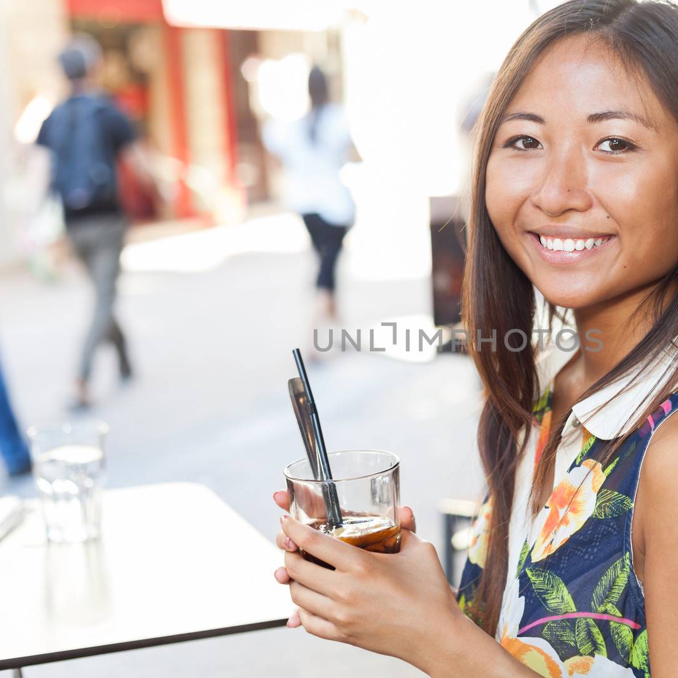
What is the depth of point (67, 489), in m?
1.749
